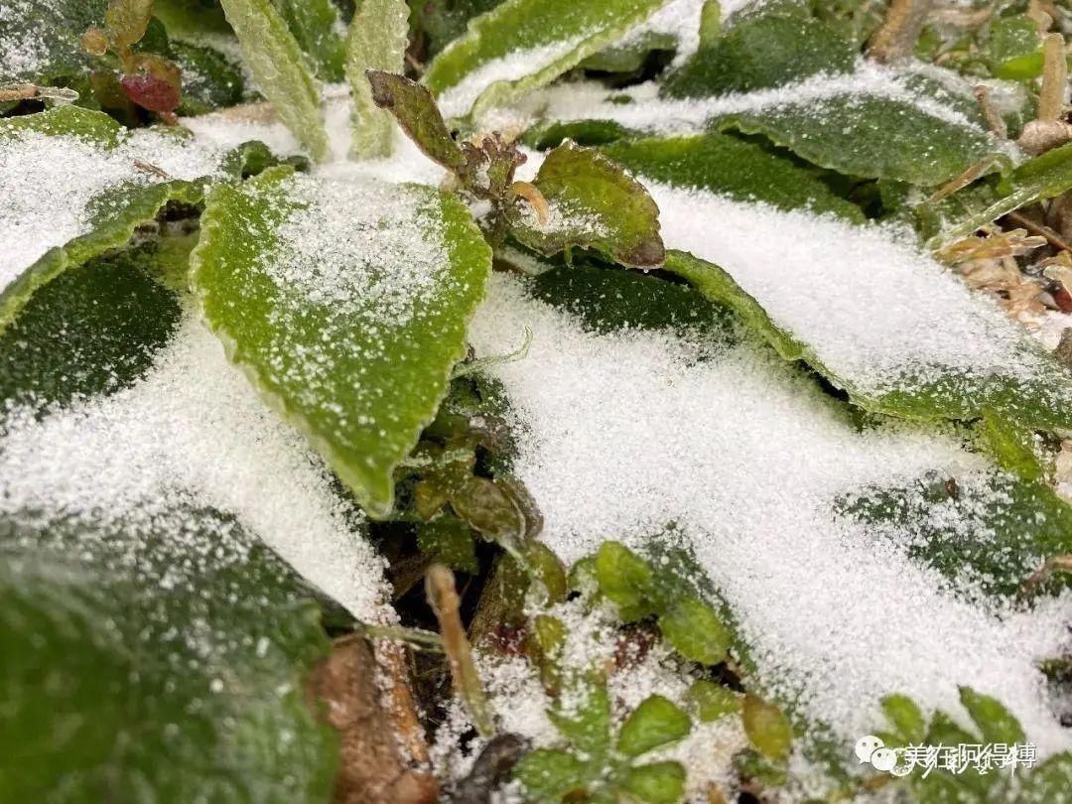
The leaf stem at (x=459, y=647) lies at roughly 18 centimeters from the camera.
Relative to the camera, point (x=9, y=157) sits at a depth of 21 centimeters.
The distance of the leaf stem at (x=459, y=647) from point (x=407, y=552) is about 3 centimeters.
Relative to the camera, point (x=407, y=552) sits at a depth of 21 centimeters.
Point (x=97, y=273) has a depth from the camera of 21 centimeters.
